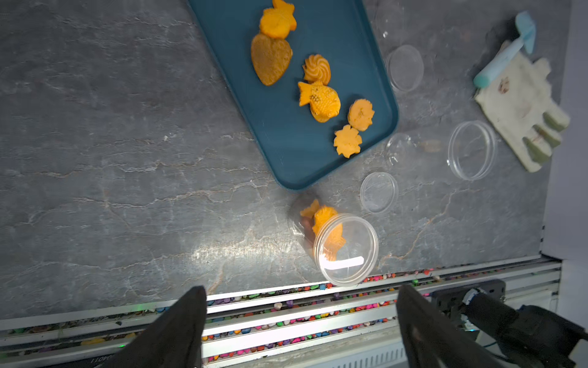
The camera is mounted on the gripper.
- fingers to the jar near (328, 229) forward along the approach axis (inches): 3.5
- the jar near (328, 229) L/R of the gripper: right
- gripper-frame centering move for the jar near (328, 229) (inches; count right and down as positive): 1.2, 1.4
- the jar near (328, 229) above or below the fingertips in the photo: above
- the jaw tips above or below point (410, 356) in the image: above
